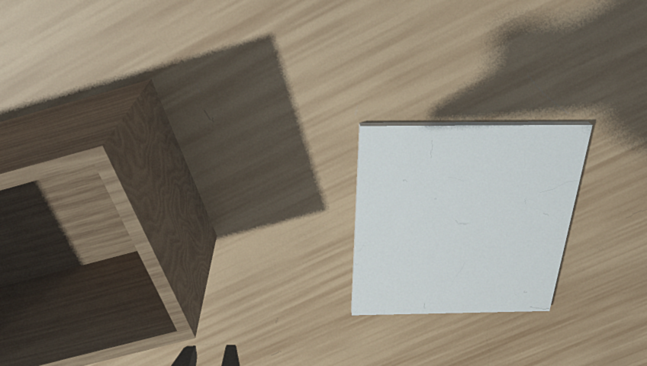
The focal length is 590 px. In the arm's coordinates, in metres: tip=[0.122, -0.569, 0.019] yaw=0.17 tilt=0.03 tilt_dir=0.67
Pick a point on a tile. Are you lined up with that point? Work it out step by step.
Tile: pixel (463, 214)
Where the gripper would land: (242, 171)
Error right in the image ≈ 0.088 m
Error up in the image ≈ -0.021 m
Image right, in the arm's axes = (cos(yaw), sin(yaw)) = (cos(0.17), sin(0.17)) = (0.986, 0.169)
Image up, in the arm's axes = (-sin(yaw), cos(yaw)) = (-0.169, 0.986)
Move = error right × image right + error up × image up = 0.088 × (0.986, 0.169) + (-0.021) × (-0.169, 0.986) = (0.090, -0.006) m
New position = tip + move = (0.122, -0.569) + (0.090, -0.006) = (0.212, -0.575) m
Length of the move = √(0.090² + (-0.006)²) = 0.090 m
Lined up (within 0.02 m)? 0.090 ≥ 0.02, so no
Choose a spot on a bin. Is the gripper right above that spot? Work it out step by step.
Bin: pixel (82, 239)
Where the gripper would land: (242, 171)
Error right in the image ≈ -0.065 m
Error up in the image ≈ -0.026 m
Image right, in the arm's axes = (cos(yaw), sin(yaw)) = (cos(0.17), sin(0.17)) = (0.986, 0.169)
Image up, in the arm's axes = (-sin(yaw), cos(yaw)) = (-0.169, 0.986)
Move = error right × image right + error up × image up = -0.065 × (0.986, 0.169) + (-0.026) × (-0.169, 0.986) = (-0.060, -0.037) m
New position = tip + move = (0.122, -0.569) + (-0.060, -0.037) = (0.062, -0.606) m
Length of the move = √((-0.060)² + (-0.037)²) = 0.070 m
Lined up (within 0.02 m)? 0.070 ≥ 0.02, so no
